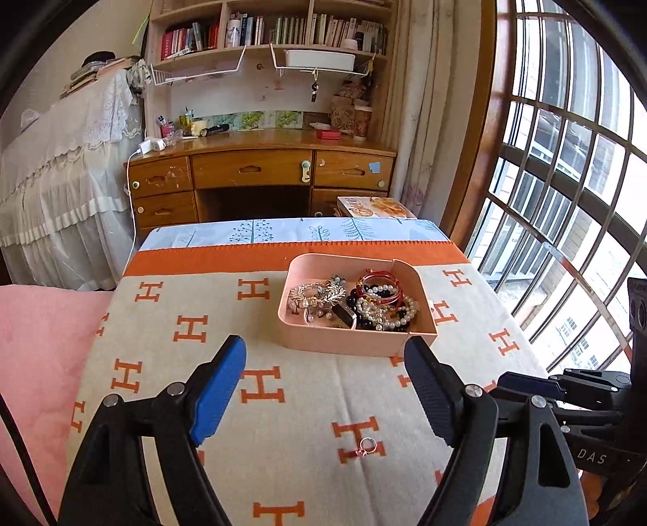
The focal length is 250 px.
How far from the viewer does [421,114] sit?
0.78 meters

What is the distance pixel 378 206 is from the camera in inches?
32.67

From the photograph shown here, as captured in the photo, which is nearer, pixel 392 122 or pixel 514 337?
pixel 514 337

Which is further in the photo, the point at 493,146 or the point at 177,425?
the point at 493,146

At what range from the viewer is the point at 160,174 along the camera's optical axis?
80.8cm

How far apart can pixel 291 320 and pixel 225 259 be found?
0.17 metres

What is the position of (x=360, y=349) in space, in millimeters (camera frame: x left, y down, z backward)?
(-43, 84, -268)

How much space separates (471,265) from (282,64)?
1102 mm

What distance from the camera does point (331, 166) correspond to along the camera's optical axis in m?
0.92

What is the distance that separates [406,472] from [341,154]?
3.190 ft

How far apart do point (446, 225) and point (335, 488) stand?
93.7 centimetres

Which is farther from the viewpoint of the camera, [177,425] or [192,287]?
[192,287]

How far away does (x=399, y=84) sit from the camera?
758 millimetres

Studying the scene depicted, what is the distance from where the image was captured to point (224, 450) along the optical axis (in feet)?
0.58

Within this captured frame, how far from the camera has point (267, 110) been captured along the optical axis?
115.5cm

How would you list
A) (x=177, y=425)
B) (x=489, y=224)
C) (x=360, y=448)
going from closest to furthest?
1. (x=177, y=425)
2. (x=360, y=448)
3. (x=489, y=224)

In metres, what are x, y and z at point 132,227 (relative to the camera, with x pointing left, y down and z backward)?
(0.938, -0.234, -0.956)

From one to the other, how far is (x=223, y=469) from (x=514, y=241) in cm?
154.4

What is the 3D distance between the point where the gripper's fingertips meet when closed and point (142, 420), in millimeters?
97

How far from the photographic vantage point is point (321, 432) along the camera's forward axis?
204 mm

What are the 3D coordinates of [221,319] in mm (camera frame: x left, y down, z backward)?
(129, 58, -299)

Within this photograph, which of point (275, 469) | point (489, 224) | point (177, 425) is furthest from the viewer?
point (489, 224)

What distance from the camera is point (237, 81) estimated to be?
39.49 inches

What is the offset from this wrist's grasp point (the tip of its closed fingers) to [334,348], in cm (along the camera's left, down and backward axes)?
(-1.4, 4.8, -14.0)

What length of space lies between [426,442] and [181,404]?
0.780 ft

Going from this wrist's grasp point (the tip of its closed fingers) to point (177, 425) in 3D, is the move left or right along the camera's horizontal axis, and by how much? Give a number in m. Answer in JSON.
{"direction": "left", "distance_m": 0.043}

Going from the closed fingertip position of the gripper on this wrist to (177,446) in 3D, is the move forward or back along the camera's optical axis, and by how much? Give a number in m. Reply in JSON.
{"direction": "back", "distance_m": 0.084}
